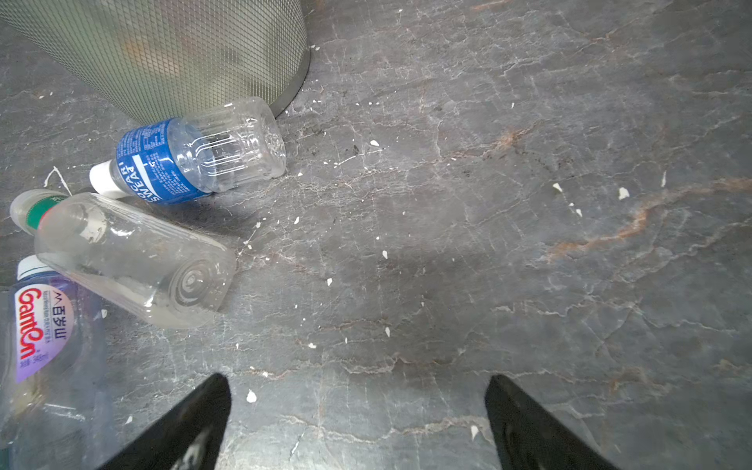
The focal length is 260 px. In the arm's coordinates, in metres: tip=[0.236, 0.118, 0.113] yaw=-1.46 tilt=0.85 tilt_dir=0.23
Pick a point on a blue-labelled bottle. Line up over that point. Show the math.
Blue-labelled bottle: at (191, 156)
Where the gripper would land: (376, 364)
Error right in the picture ≈ -0.138 m
Error up in the picture ≈ 0.141 m
Picture right, in the arm's axes = (cos(yaw), sin(yaw)) = (cos(-1.46), sin(-1.46)) = (0.111, -0.994)
Picture up, in the arm's axes = (-sin(yaw), cos(yaw)) = (0.994, 0.111)
Move = error right * picture right + error up * picture up = -0.138 * (0.111, -0.994) + 0.141 * (0.994, 0.111) = (0.125, 0.153) m
Goal = tip + move = (0.236, 0.118) + (0.125, 0.153) = (0.361, 0.271) m
Length of the move = sqrt(0.125^2 + 0.153^2) = 0.198 m
Already lined up (within 0.02 m)? 0.198 >= 0.02, so no
